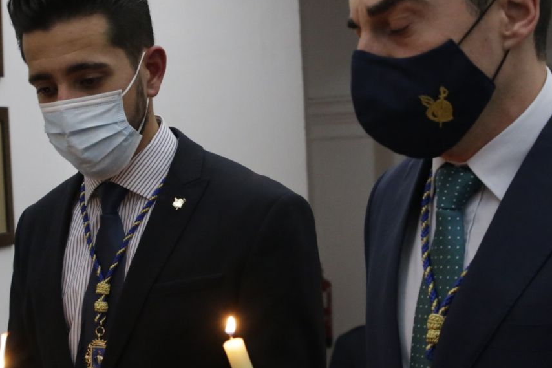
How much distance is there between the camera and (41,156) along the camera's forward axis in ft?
12.7

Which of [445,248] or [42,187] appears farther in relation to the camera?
[42,187]

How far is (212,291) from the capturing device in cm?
180

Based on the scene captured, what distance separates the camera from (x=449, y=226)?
4.45 feet

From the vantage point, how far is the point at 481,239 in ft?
4.30

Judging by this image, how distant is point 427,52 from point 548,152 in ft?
0.68

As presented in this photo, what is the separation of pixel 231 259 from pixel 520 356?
0.75 meters

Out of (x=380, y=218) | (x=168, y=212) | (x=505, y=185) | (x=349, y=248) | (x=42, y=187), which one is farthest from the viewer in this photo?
(x=349, y=248)

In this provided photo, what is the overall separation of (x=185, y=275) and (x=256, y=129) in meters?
2.98

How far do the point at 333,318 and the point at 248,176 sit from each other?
662 centimetres

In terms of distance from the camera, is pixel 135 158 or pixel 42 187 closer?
pixel 135 158

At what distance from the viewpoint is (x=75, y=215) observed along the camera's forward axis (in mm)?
2069

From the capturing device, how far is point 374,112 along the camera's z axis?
138 cm

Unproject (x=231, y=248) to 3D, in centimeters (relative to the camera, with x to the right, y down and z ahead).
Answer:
(-8, 12, 182)

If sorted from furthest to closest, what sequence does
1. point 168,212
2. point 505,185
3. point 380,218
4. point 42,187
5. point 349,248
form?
point 349,248
point 42,187
point 168,212
point 380,218
point 505,185

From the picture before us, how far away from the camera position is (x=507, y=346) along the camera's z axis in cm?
117

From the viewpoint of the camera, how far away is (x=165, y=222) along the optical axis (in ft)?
6.18

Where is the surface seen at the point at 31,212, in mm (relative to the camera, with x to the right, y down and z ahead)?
(-529, 61, 2126)

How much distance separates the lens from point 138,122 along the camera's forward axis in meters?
2.03

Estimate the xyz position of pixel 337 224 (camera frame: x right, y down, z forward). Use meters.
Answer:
(0.53, 0.35, 8.49)

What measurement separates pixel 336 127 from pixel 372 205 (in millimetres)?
6932

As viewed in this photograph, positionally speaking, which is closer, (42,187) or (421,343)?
(421,343)

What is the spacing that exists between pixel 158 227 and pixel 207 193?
0.39 ft
